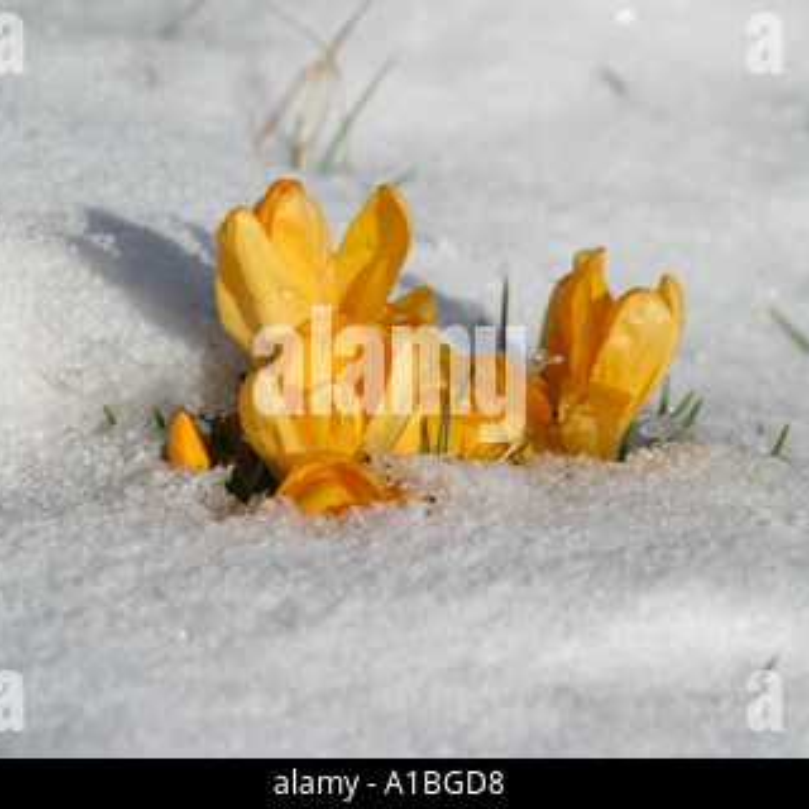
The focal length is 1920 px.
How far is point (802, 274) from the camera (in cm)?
55.2
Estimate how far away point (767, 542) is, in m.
0.38
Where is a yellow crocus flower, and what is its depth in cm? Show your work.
Position in the image: (309, 269)
Edges: (218, 269), (403, 261)
Apparent size = sqrt((403 - 218)**2 + (269 - 261)**2) = 185 px
Physical size ~ 3.7 cm
Depth = focal length * physical size / apparent size = 1920 * 3.7 / 185 = 38.4 cm
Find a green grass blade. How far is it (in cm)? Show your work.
Position in the image: (355, 115)
Edges: (319, 170), (390, 59)
Apparent size = sqrt((390 - 319)**2 + (170 - 59)**2) = 132 px
Physical size ~ 3.7 cm
Depth = focal length * physical size / apparent size = 1920 * 3.7 / 132 = 53.8 cm
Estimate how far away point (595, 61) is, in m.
0.62
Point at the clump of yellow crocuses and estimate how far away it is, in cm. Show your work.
Position in the image: (405, 377)
Edges: (228, 332), (658, 377)
Apparent size = sqrt((658 - 228)**2 + (377 - 332)**2) = 432 px
Physical size ~ 8.7 cm
Depth = focal length * physical size / apparent size = 1920 * 8.7 / 432 = 38.7 cm
